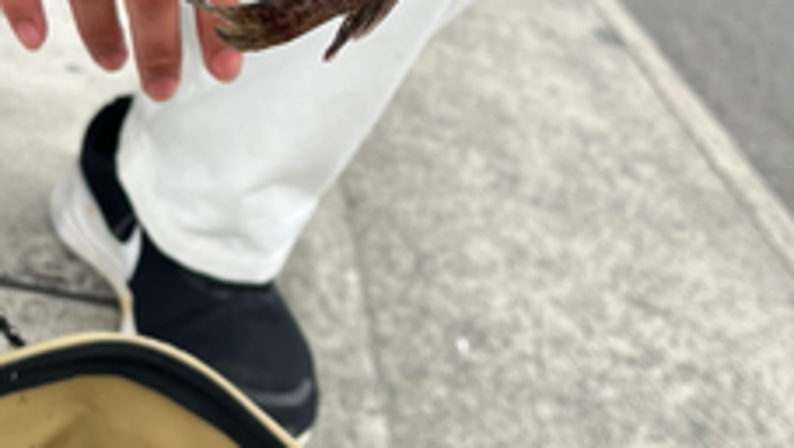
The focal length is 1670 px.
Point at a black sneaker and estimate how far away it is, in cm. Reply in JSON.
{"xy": [183, 292], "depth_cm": 79.5}
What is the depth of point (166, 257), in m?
0.801
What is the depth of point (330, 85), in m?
0.741
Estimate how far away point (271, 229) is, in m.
0.779
